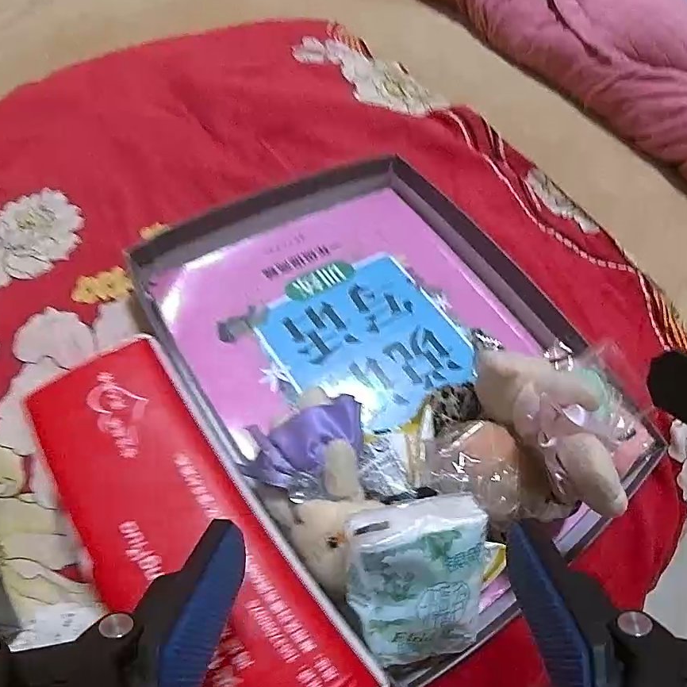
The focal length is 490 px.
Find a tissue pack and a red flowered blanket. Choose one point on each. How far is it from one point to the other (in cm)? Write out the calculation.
Tissue pack: pixel (424, 576), depth ≈ 18.0 cm
Red flowered blanket: pixel (163, 114), depth ≈ 38.2 cm
Offset in the image plane ≈ 41.5 cm
Depth offset = 38.2 − 18.0 = 20.2 cm
Total distance = √(offset in the image plane² + depth offset²) = √(41.5² + 20.2²) = 46.2 cm
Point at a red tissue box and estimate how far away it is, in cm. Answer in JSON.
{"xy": [146, 480], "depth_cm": 16.6}
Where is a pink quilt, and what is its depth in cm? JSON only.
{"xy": [583, 19], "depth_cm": 51.0}
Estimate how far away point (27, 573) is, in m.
0.207
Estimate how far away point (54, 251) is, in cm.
29.8
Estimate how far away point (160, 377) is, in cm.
18.9
